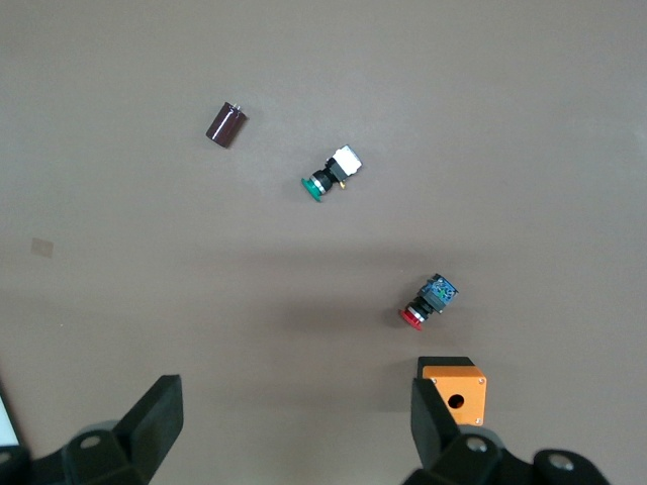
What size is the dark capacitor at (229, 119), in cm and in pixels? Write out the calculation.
Actual size ≈ 5.4 cm
Edges: (215, 142), (238, 106)
Apparent size = √((238 - 215)² + (142 - 106)²) = 43 px
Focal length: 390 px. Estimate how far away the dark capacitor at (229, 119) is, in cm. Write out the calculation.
Depth = focal length × actual size / apparent size = 390 × 5.4 / 43 = 49.0 cm
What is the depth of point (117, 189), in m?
0.54
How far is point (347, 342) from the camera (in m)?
0.57
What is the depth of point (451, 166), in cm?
53.1
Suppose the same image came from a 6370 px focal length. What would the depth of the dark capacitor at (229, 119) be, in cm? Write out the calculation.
Depth = focal length × actual size / apparent size = 6370 × 5.4 / 43 = 800.0 cm
